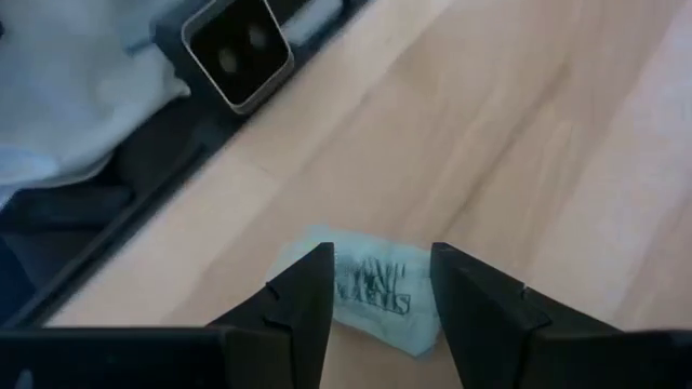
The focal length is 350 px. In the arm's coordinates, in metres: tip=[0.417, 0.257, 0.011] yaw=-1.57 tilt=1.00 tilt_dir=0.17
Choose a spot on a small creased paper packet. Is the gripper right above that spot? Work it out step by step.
Small creased paper packet: at (383, 286)
Going straight down, the gripper lands at: (388, 272)
Error right in the image ≈ -0.002 m
Error up in the image ≈ -0.005 m
Image right, in the arm's axes = (cos(yaw), sin(yaw)) = (cos(-1.57), sin(-1.57)) = (0.001, -1.000)
Image up, in the arm's axes = (-sin(yaw), cos(yaw)) = (1.000, 0.001)
Move = error right × image right + error up × image up = -0.002 × (0.001, -1.000) + (-0.005) × (1.000, 0.001) = (-0.005, 0.002) m
New position = tip + move = (0.417, 0.257) + (-0.005, 0.002) = (0.412, 0.259) m
Length of the move = √((-0.005)² + 0.002²) = 0.005 m
Lined up (within 0.02 m)? 0.005 < 0.02, so yes
